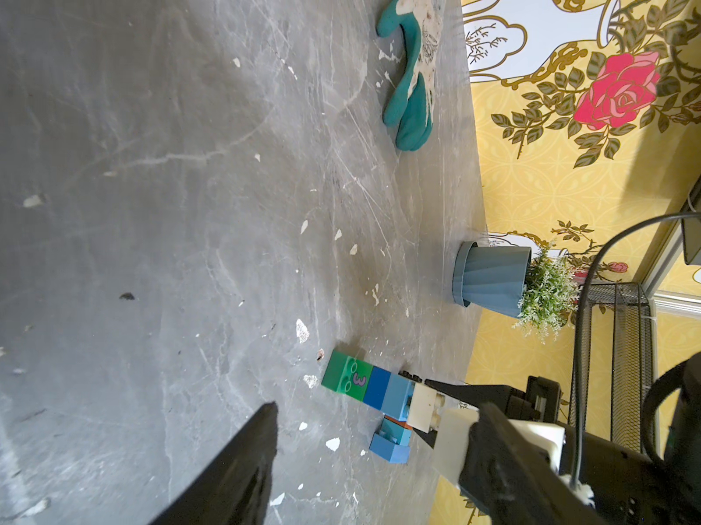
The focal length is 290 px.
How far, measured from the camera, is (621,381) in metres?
0.629

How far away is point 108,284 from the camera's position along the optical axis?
14.2 cm

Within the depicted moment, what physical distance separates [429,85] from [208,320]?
0.323 meters

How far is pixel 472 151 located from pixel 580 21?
9.19 inches

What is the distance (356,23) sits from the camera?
0.817 ft

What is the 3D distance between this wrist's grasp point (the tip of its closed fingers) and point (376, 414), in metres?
0.314

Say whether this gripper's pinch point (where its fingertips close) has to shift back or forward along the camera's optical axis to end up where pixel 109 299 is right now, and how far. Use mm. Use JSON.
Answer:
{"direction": "forward", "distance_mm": 47}

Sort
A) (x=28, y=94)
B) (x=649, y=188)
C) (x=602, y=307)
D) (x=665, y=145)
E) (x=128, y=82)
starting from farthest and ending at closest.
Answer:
(x=602, y=307) → (x=649, y=188) → (x=665, y=145) → (x=128, y=82) → (x=28, y=94)

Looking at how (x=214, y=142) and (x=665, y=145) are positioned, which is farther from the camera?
(x=665, y=145)

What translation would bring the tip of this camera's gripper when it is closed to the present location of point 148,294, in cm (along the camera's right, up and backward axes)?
(-10.8, 3.3, -5.9)

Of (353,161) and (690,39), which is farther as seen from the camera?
(690,39)

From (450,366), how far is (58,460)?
0.638 metres

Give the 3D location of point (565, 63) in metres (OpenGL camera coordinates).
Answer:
(0.362, 0.314, -0.457)

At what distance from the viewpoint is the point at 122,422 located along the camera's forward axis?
155mm

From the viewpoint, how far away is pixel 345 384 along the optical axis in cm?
27.1

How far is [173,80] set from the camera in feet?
0.491

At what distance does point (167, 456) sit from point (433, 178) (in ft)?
1.338

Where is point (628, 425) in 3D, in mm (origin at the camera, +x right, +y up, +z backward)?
(595, -325, -587)

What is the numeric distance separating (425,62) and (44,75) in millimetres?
322

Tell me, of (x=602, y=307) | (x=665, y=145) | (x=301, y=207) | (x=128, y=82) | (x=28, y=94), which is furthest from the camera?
(x=602, y=307)

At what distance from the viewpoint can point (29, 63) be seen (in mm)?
114

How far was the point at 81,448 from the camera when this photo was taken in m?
0.144

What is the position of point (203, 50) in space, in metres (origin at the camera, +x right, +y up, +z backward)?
(-0.076, 0.105, -0.158)

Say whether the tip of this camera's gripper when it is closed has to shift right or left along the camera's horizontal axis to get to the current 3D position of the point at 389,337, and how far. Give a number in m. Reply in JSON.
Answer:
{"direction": "right", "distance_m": 0.045}

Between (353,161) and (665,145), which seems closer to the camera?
(353,161)

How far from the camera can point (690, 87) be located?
40.5 cm

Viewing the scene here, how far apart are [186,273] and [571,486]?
0.237 meters
